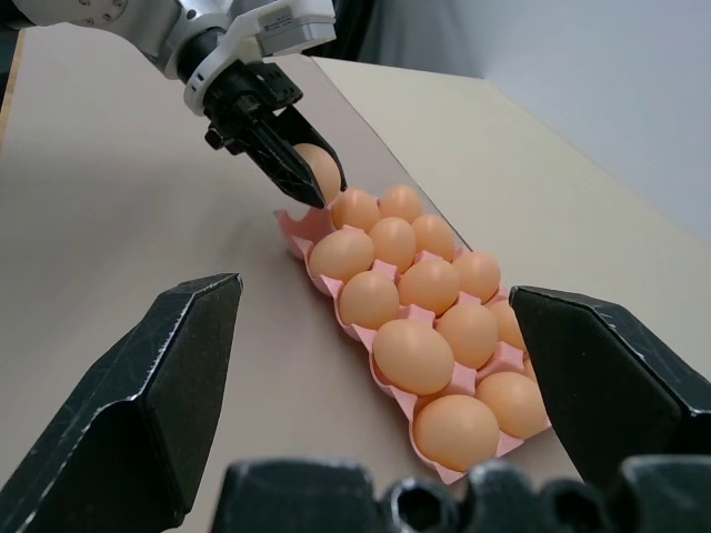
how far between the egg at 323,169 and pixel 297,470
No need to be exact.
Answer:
That's roughly 282 mm.
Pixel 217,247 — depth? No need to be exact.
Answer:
Around 342 mm.
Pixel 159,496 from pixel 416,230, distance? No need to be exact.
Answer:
approx 317 mm
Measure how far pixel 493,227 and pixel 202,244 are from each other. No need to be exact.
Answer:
Best guess: 308 mm.
